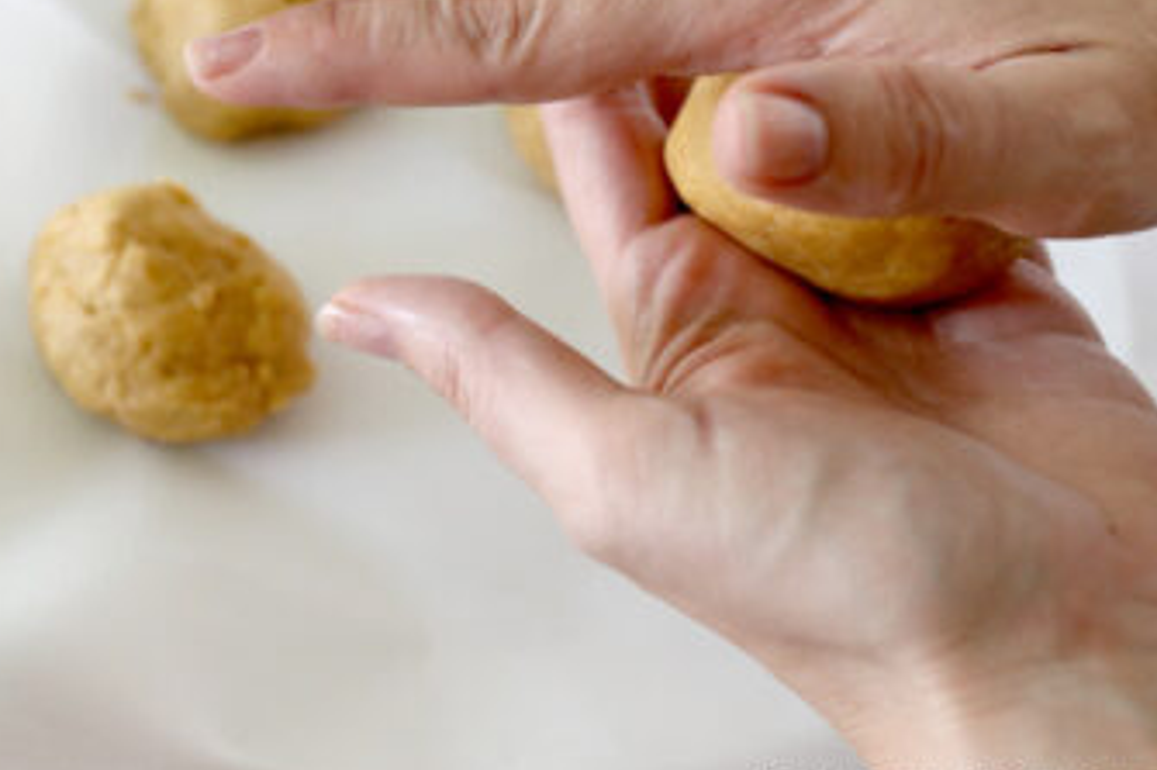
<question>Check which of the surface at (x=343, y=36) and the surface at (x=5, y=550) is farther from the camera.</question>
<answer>That's the surface at (x=5, y=550).</answer>
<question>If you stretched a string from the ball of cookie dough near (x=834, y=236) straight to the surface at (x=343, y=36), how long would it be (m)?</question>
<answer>About 0.074 m, straight-line.</answer>
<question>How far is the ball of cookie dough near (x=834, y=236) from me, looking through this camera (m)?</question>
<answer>The depth is 0.400 m.</answer>
